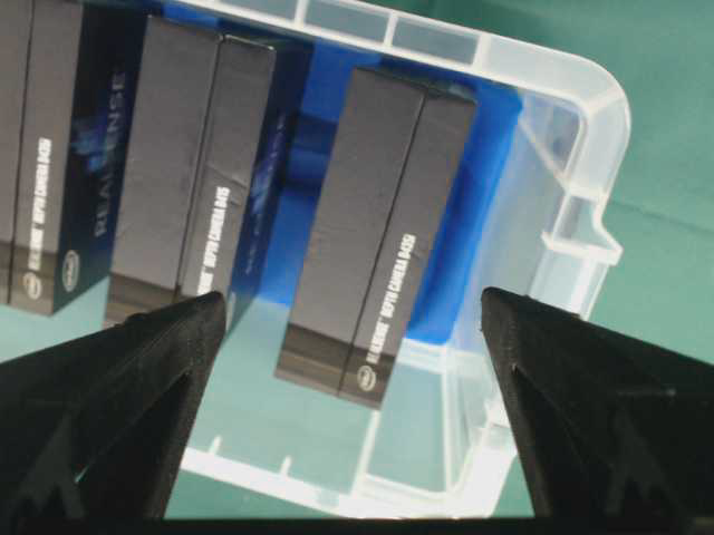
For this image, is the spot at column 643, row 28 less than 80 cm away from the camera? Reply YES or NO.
YES
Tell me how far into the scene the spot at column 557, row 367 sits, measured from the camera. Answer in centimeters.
Estimated at 11.7 cm.
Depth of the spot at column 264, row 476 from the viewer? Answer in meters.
About 0.296 m from the camera.
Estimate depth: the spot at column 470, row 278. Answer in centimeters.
Estimated at 39.3 cm.
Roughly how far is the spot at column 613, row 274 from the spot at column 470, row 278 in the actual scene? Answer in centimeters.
The distance is about 8.5 cm.
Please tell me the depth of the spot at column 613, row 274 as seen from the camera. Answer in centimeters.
The camera is 40.9 cm from the spot at column 613, row 274.
